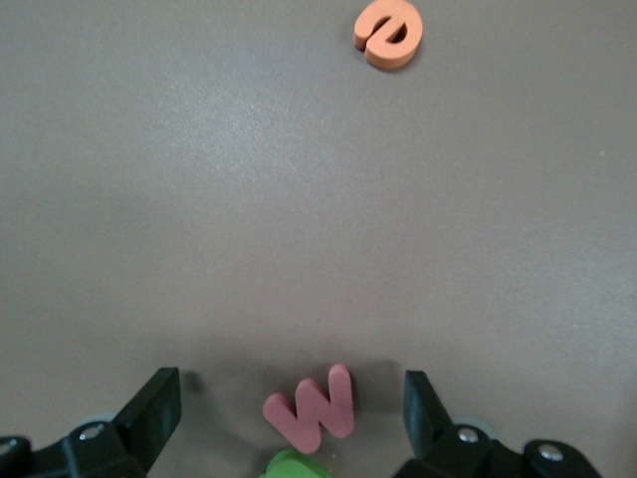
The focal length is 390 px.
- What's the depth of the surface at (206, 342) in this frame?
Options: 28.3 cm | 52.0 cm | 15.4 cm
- 15.4 cm
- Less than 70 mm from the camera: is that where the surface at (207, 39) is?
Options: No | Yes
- No
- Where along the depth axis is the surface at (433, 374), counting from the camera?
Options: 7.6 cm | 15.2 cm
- 15.2 cm
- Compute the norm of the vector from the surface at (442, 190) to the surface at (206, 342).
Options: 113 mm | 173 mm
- 113 mm
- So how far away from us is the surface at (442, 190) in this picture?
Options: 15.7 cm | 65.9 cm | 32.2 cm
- 15.7 cm
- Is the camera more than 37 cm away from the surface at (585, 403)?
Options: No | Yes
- No
